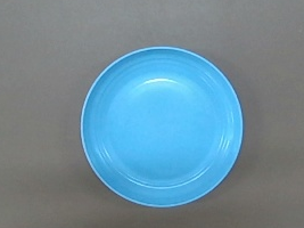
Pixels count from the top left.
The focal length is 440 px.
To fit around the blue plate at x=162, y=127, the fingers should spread 19.7 centimetres.
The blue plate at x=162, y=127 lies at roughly 55.6 centimetres from the camera.
